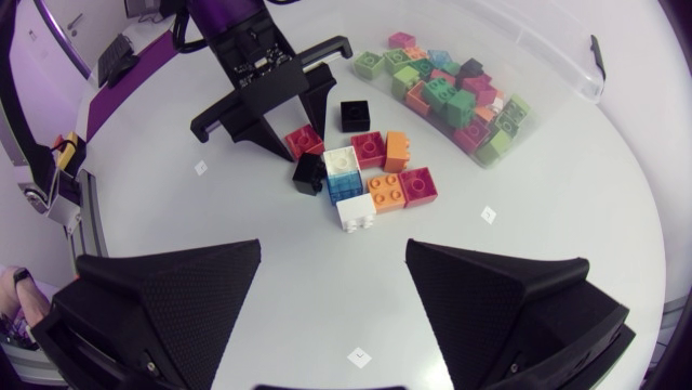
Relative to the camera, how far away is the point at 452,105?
0.22 metres

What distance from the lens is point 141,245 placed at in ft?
0.80

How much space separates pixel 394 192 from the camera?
0.23 meters

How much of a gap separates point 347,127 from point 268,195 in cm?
11.5

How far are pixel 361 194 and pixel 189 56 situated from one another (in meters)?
0.48

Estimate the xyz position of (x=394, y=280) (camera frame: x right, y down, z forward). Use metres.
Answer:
(0.054, 0.091, 0.213)

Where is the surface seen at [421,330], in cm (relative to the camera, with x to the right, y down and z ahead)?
(7.9, 13.7, 18.9)

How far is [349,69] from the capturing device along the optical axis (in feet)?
1.09

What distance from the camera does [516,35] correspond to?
0.10 metres

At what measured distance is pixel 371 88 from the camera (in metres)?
0.31

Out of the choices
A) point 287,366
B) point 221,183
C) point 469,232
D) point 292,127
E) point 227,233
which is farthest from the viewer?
point 292,127

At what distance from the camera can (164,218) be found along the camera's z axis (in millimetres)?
258

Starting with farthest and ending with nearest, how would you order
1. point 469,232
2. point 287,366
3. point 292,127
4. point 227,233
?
1. point 292,127
2. point 227,233
3. point 469,232
4. point 287,366

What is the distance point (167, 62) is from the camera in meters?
0.42

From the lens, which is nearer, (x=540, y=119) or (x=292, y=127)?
(x=540, y=119)

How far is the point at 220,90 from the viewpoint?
34.4 cm

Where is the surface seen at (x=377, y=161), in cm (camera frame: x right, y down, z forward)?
(4.3, -2.1, 25.0)

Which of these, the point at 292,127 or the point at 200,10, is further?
the point at 292,127

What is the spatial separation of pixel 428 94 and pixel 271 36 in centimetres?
17.2

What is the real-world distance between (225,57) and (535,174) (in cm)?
35.8

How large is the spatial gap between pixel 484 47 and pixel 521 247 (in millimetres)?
208

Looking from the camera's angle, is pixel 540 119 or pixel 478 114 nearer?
pixel 540 119

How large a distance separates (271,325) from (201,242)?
12.1cm
